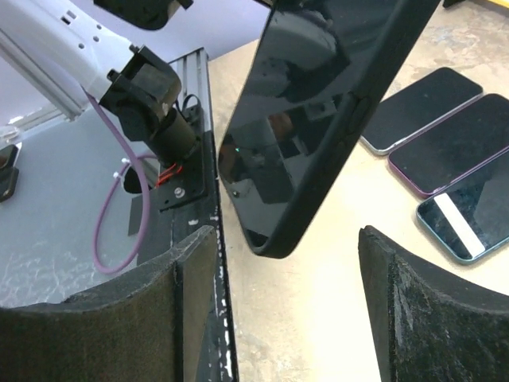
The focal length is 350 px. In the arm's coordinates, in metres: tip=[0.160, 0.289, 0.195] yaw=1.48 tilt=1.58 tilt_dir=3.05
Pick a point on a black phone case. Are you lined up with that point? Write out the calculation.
Black phone case: at (353, 125)
Where the gripper would land if lowered straight down: (287, 231)
Gap right in the image ≈ 0.039 m
Gap up in the image ≈ -0.005 m, ignoring height (the point only appears above the landing spot because of the viewpoint)
Image right, in the arm's axes = (cos(yaw), sin(yaw)) = (cos(1.48), sin(1.48)) = (0.091, 0.996)
Image up, in the arm's axes = (-sin(yaw), cos(yaw)) = (-0.996, 0.091)
Move = gap right · image right + gap up · image up = 0.039 · (0.091, 0.996) + (-0.005) · (-0.996, 0.091) = (0.009, 0.038) m
New position = tip + move = (0.160, 0.289) + (0.009, 0.038) = (0.169, 0.327) m
Distance to move = √(0.009² + 0.038²) = 0.039 m
Lined up (within 0.02 m)? 0.039 ≥ 0.02, so no
